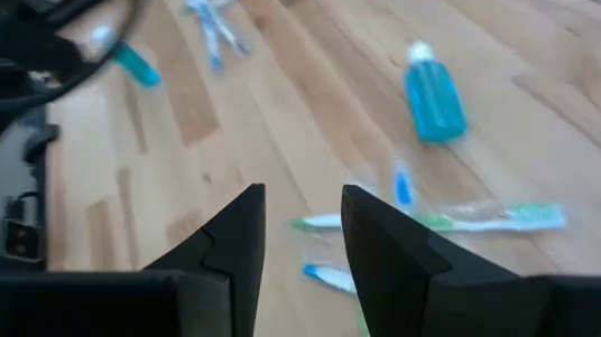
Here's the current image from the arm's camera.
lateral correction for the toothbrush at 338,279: right
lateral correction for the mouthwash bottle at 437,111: right
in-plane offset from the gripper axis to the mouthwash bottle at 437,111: right 12.3 centimeters / down 2.6 centimeters
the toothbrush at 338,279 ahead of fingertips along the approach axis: 11.9 centimeters
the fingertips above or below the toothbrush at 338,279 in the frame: above
